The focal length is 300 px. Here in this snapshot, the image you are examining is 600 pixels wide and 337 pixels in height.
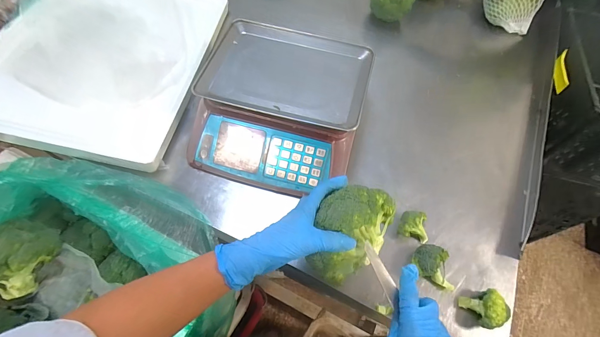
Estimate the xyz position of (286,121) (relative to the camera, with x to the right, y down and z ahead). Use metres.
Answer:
(-0.026, -0.092, 0.592)

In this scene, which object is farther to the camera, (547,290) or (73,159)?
(547,290)

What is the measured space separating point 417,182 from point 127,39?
27.37 inches

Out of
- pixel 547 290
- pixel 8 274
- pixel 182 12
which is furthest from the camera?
pixel 547 290

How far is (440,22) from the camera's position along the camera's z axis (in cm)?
89.7

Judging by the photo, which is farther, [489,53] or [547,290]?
[547,290]

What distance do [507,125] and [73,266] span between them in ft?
3.395

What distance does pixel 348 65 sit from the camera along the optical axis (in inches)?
25.03

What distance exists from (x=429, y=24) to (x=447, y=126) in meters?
0.397

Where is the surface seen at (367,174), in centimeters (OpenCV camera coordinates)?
(14.1, 1.2, 63.1)

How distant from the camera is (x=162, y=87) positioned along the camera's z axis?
65.5cm

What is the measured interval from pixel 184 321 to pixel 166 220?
0.248 m

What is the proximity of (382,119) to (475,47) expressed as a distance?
392 millimetres

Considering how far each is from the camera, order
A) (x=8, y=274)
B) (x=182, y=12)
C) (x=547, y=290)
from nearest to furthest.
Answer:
(x=8, y=274) → (x=182, y=12) → (x=547, y=290)

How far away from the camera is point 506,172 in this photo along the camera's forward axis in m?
0.641

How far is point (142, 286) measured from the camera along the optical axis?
326 mm

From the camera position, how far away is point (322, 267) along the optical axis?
0.382 m

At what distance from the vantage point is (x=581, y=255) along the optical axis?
4.467ft

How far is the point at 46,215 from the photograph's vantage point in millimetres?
739

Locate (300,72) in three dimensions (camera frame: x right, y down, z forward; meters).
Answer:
(0.001, -0.201, 0.638)

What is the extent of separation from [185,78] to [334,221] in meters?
0.510

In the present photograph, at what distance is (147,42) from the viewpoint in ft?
2.246

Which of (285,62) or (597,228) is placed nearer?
(285,62)
